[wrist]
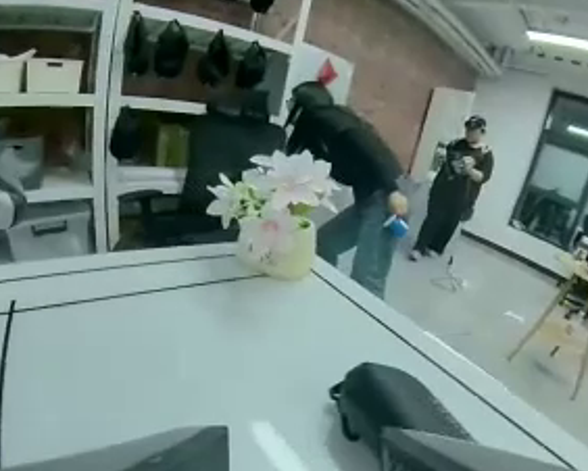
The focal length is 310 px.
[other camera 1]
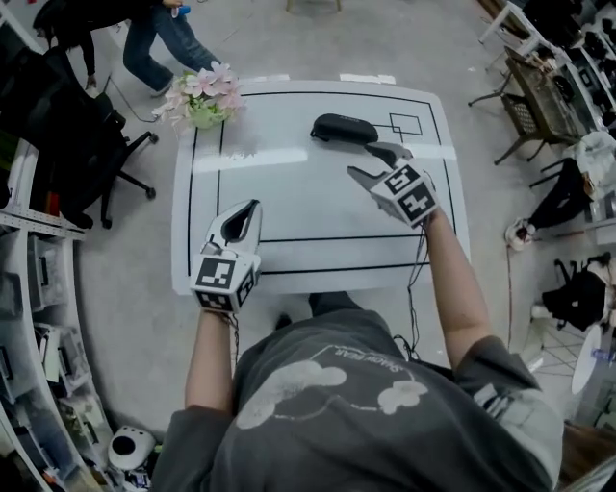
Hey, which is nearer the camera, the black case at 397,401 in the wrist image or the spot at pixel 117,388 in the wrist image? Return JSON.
{"estimate": "black case at 397,401 in the wrist image"}
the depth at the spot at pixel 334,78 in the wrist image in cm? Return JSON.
{"estimate_cm": 210}
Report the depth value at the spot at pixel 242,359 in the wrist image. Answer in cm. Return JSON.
{"estimate_cm": 30}
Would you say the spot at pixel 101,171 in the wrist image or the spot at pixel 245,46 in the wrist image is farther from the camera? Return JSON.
{"estimate": "spot at pixel 245,46 in the wrist image"}
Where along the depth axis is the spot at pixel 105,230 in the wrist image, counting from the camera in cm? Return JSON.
{"estimate_cm": 147}
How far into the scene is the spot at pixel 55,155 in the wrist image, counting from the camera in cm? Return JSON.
{"estimate_cm": 150}
